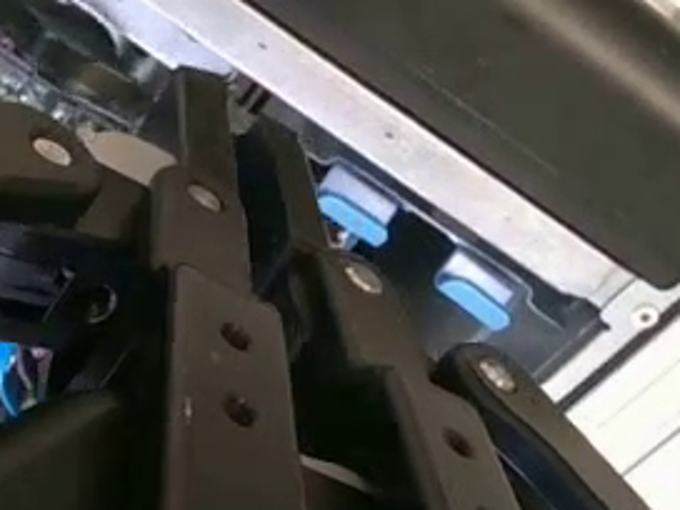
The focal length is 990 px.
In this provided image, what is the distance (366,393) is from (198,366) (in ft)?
0.09

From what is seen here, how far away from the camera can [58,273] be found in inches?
4.31

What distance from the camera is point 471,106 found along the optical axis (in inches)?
7.01

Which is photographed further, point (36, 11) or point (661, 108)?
point (36, 11)

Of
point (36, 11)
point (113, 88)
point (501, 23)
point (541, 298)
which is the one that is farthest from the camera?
point (113, 88)

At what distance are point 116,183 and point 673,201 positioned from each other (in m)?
0.11

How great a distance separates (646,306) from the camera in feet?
0.65

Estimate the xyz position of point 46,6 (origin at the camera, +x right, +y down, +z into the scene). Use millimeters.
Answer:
(-98, -83, 318)

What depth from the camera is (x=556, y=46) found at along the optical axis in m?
0.17

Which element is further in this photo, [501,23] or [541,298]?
[541,298]

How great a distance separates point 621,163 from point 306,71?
0.191 ft

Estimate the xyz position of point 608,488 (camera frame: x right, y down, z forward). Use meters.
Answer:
(0.028, 0.025, 0.114)

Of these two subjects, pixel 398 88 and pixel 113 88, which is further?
pixel 113 88

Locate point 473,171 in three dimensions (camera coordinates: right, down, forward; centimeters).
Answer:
(2.4, -1.5, 18.5)

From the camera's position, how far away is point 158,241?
0.11 meters

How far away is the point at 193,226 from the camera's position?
0.12 m

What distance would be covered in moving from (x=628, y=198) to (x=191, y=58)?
0.11m

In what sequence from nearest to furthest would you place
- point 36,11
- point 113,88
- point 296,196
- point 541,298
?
point 296,196 → point 541,298 → point 36,11 → point 113,88

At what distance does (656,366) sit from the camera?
40.8cm

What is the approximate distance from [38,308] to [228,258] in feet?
0.07

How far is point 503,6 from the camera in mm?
171

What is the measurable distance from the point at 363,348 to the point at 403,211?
94 millimetres

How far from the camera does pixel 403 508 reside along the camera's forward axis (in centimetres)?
9.2
